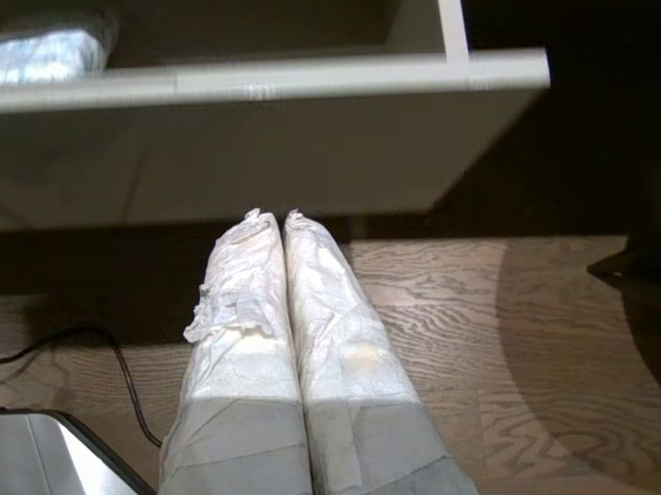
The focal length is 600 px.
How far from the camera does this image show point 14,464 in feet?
1.894

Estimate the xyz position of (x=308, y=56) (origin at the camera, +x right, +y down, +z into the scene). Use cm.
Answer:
(-2.4, -18.5, 59.1)

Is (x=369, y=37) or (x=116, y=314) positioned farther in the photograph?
(x=116, y=314)

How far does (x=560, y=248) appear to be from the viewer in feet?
3.234

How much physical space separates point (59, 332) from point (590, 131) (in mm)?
902

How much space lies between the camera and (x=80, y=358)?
849 millimetres

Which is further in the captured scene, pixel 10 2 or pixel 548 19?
pixel 548 19

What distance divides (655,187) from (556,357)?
32.4 cm

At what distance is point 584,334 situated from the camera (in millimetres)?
954

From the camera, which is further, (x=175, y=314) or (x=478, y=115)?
(x=175, y=314)

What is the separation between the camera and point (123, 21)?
569 millimetres

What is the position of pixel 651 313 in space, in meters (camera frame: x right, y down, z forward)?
(0.473, 0.101, 0.979)

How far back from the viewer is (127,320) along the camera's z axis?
87.4cm

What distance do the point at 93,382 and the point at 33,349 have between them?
4.26 inches

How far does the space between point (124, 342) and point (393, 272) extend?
1.393 feet

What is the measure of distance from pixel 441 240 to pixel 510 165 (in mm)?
172

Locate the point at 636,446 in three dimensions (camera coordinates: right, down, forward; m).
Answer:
(0.431, 0.287, 0.923)

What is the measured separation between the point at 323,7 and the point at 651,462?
778 mm

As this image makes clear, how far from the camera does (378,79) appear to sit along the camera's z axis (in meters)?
0.405

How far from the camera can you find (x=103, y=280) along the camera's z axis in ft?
2.907

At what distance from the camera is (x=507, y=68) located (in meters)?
0.417
